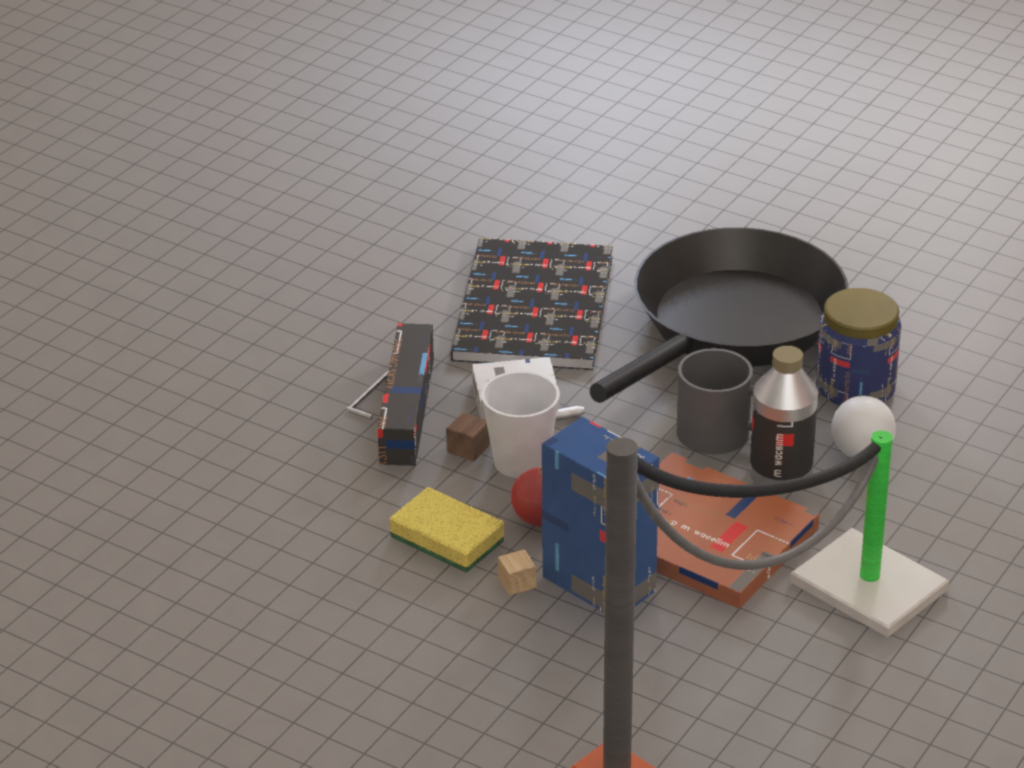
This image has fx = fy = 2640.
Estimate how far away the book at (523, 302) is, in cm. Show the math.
True span ~ 15.8 cm
Edges: (464, 299), (603, 308)
Span in the image = sqrt((603 - 464)**2 + (308 - 299)**2) = 139 px
Depth = focal length * true span / span in the image = 2640 * 15.8 / 139 = 300.1 cm
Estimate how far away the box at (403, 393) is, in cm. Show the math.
True span ~ 4.3 cm
Edges: (385, 391), (426, 397)
Span in the image = sqrt((426 - 385)**2 + (397 - 391)**2) = 41 px
Depth = focal length * true span / span in the image = 2640 * 4.3 / 41 = 276.9 cm
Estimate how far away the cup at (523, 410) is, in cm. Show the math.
True span ~ 10.3 cm
Edges: (516, 371), (534, 467)
Span in the image = sqrt((534 - 516)**2 + (467 - 371)**2) = 98 px
Depth = focal length * true span / span in the image = 2640 * 10.3 / 98 = 277.5 cm
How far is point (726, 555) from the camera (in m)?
2.615
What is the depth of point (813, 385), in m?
2.689
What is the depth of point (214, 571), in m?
2.637
